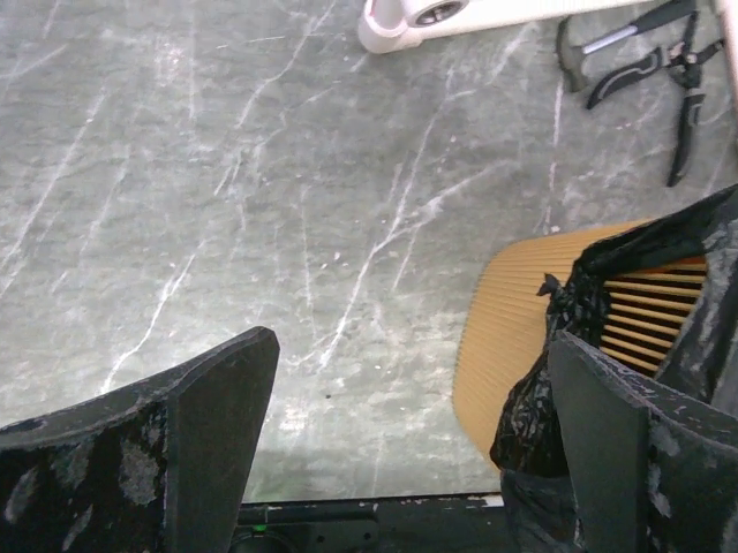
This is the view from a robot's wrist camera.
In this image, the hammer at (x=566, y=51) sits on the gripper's right.
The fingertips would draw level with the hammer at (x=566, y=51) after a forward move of 37 cm.
